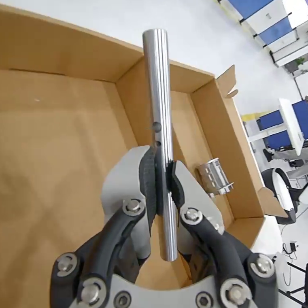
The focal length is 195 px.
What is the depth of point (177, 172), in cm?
11.4
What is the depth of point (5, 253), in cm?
14.1
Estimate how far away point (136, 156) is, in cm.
11.2
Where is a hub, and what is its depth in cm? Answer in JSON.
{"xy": [214, 177], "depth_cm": 34.2}
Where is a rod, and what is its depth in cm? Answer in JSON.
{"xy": [158, 90], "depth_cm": 11.6}
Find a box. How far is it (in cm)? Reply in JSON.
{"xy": [13, 144], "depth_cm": 16.5}
